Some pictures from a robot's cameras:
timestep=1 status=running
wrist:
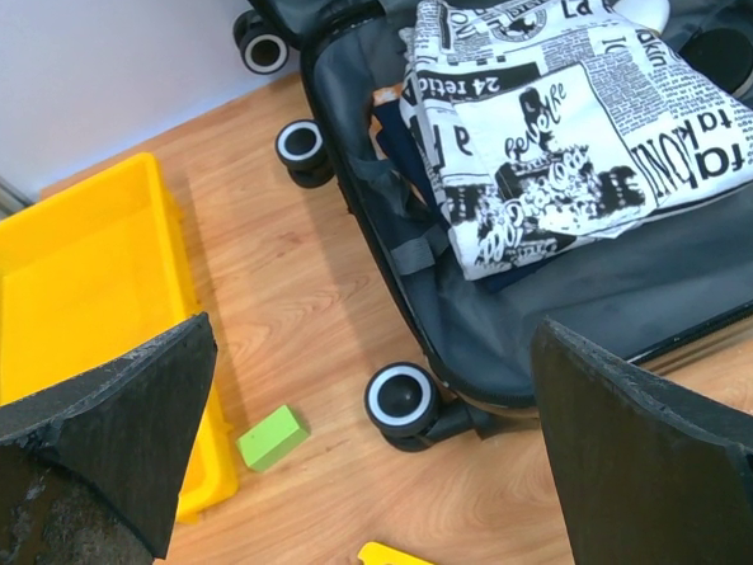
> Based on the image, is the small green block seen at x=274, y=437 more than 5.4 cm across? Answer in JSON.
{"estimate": false}
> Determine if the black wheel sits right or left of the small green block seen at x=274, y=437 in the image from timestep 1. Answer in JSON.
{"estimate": "right"}
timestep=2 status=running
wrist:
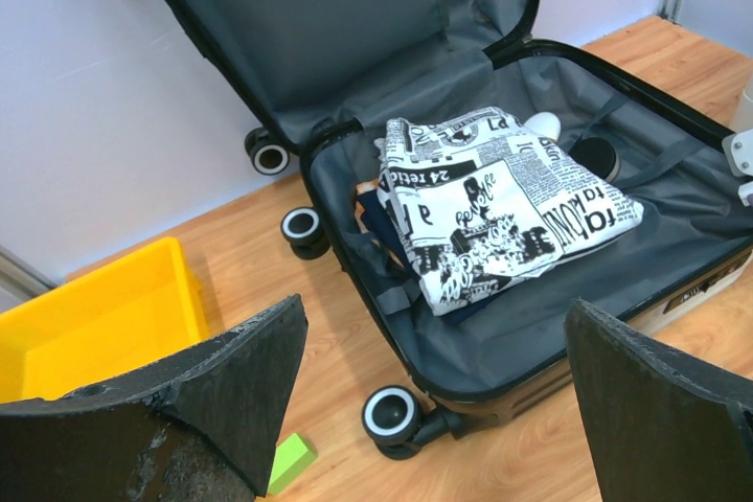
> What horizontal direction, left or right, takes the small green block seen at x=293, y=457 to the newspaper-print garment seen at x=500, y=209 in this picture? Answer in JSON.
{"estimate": "right"}
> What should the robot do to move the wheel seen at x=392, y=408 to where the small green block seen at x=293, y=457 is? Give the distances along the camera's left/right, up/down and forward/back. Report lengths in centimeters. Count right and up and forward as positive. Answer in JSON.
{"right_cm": -9.4, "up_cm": -4.9, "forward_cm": 0.6}
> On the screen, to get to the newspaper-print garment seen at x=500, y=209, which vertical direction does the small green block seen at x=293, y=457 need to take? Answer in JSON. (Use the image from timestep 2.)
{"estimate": "up"}
